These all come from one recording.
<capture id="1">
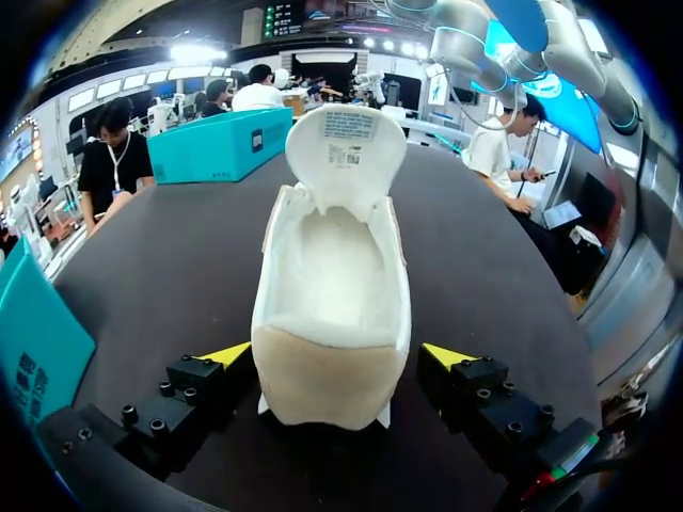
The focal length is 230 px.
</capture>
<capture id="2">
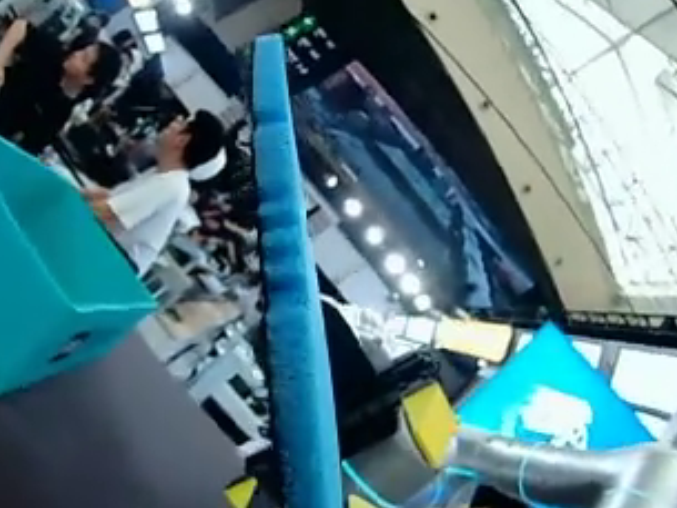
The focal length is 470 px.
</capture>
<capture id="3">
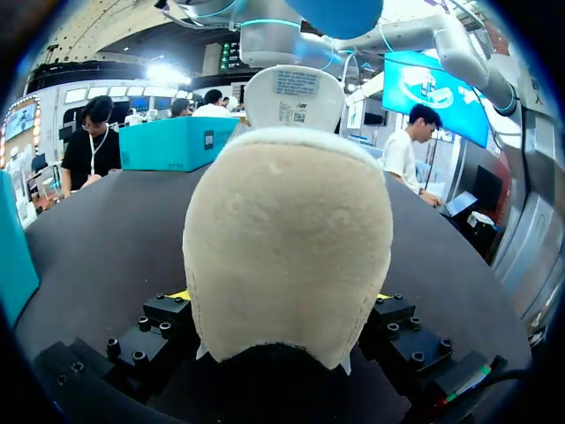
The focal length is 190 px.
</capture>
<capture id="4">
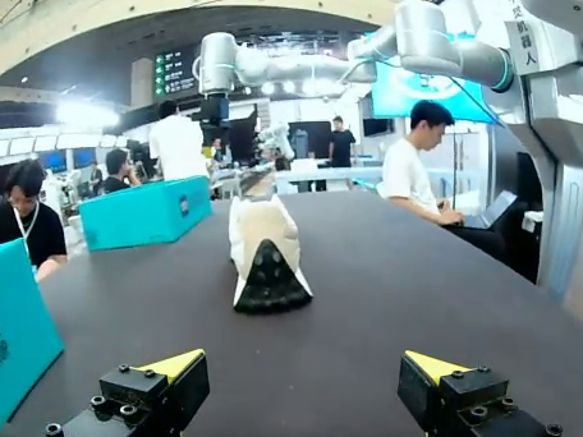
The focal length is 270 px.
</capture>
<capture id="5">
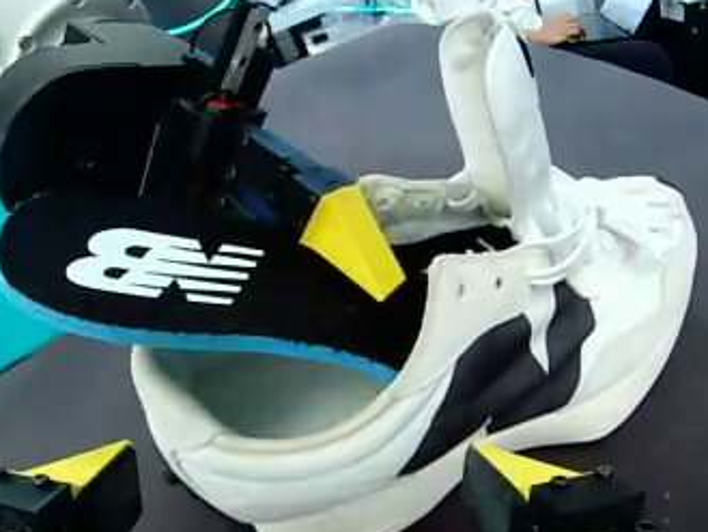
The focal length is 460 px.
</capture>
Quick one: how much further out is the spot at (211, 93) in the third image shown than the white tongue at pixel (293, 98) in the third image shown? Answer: 140.0 cm.
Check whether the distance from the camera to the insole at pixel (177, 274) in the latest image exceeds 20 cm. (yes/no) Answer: No.
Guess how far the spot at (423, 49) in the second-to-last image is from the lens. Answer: 44.9 cm.
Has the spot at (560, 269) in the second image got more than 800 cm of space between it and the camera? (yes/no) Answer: No.
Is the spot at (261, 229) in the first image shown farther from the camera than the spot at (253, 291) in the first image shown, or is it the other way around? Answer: The spot at (261, 229) in the first image shown.
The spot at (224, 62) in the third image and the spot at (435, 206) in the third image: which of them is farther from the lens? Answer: The spot at (224, 62) in the third image.
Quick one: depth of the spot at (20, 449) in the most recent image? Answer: 28.3 cm.
